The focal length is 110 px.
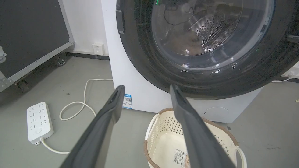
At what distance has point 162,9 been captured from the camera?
1.114 ft

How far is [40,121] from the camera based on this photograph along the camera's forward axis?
548mm

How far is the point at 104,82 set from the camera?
2.766 feet

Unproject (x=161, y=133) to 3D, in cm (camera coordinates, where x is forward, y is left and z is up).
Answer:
(54.0, -5.7, -24.7)

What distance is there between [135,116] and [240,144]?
527 millimetres

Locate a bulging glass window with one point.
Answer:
[210,30]

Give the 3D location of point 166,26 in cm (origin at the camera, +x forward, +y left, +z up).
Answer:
(37.4, -6.0, 18.3)

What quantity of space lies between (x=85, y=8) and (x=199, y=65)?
95.4 cm

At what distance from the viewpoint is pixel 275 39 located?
10.87 inches

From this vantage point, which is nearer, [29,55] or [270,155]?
[270,155]

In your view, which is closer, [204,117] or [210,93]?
[210,93]

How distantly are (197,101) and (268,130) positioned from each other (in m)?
0.468

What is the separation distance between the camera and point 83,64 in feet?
3.420

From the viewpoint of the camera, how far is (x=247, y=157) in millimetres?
480

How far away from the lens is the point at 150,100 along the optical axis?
55.8 cm

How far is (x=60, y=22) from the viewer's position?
0.870 meters

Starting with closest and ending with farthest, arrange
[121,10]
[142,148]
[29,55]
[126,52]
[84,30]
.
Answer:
1. [121,10]
2. [126,52]
3. [142,148]
4. [29,55]
5. [84,30]

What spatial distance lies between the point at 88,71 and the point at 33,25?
443 millimetres
